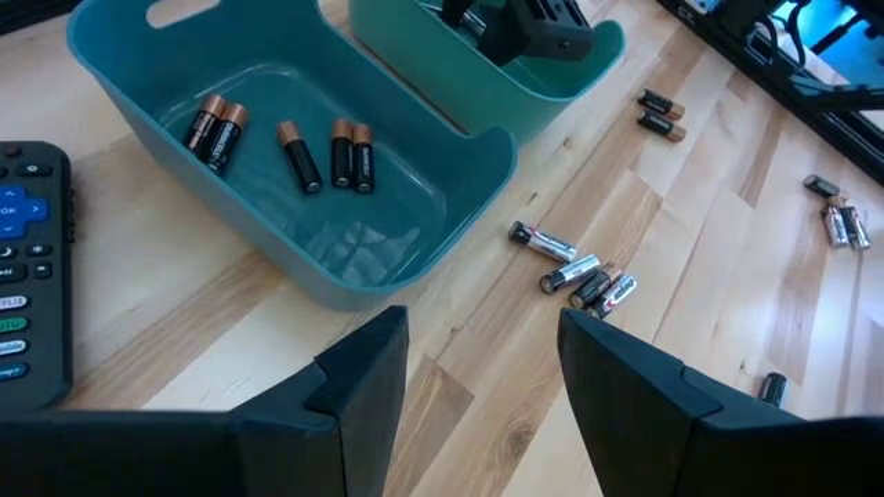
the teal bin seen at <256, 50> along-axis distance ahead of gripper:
0.232 meters
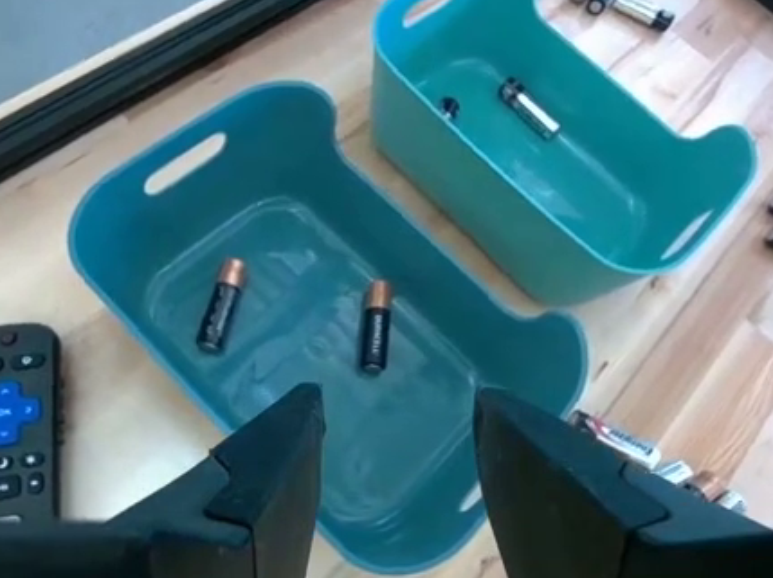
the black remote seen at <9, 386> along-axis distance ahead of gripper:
0.134 meters
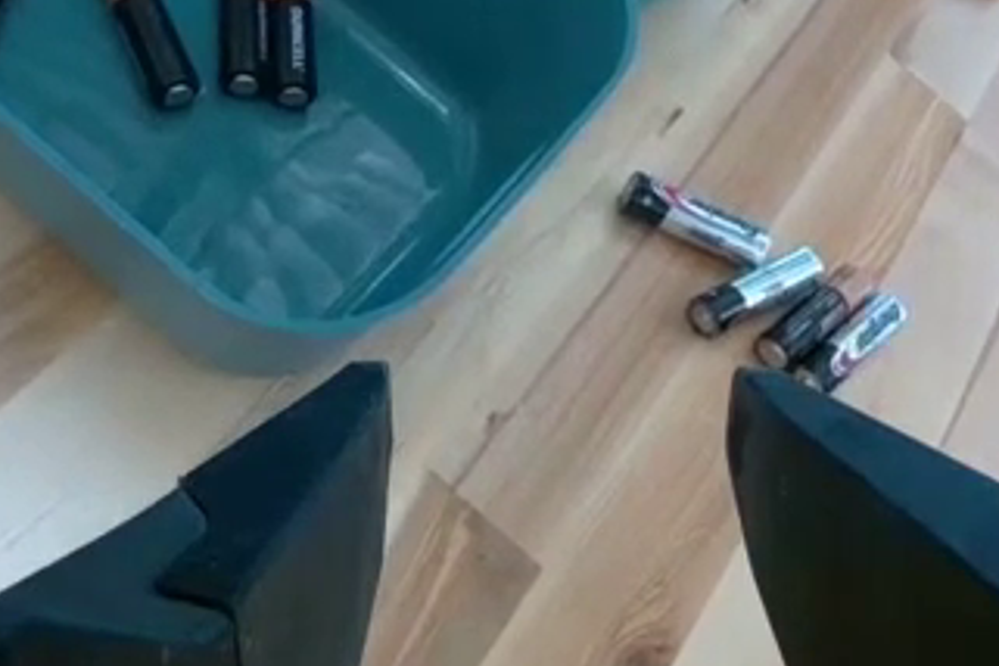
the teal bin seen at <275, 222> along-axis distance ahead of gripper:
0.171 meters
